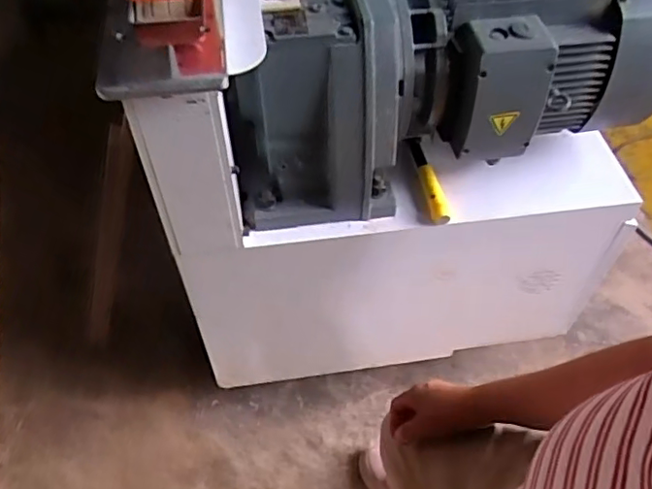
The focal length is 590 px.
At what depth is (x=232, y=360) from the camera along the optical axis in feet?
4.053

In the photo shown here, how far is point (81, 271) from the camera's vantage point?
71.02 inches

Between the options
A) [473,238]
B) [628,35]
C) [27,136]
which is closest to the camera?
[628,35]

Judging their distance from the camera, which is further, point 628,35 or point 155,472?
point 155,472

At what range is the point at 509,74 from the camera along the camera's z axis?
784 millimetres

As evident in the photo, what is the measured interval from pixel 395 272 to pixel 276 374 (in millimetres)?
419

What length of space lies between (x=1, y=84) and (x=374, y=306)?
132.0 cm

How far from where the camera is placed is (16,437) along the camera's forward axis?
1.419 m

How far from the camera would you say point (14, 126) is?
1788 millimetres

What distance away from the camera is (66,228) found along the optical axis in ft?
5.934

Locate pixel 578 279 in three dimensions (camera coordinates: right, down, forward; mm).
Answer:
(506, 71, 1171)

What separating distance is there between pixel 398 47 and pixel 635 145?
1564 mm

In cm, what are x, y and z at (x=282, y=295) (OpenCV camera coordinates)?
(-7.7, 9.1, 106.6)

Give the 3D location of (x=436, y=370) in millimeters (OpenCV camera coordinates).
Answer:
(281, 320, 1504)

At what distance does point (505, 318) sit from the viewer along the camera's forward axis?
1250 millimetres

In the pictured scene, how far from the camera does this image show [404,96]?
83.7cm

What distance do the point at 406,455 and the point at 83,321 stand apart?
51.78 inches

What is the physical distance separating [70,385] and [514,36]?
122.2 cm

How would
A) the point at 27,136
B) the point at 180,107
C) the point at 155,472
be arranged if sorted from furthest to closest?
1. the point at 27,136
2. the point at 155,472
3. the point at 180,107

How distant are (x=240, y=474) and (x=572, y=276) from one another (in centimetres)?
83.5

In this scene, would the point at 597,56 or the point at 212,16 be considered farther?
the point at 212,16

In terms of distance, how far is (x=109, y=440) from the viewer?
1401mm

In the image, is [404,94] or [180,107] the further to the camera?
[404,94]
